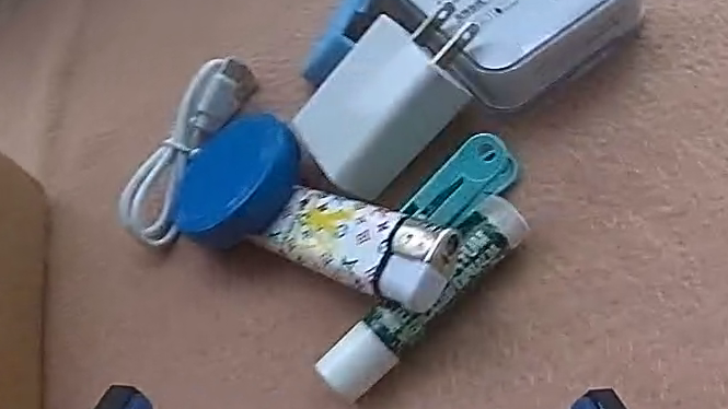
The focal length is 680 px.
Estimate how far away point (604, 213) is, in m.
0.191
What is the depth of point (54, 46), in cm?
32.9
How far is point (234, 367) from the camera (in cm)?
21.0
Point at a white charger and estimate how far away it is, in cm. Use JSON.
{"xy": [388, 97], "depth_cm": 19.9}
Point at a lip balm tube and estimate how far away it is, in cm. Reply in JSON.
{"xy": [388, 255], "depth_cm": 17.7}
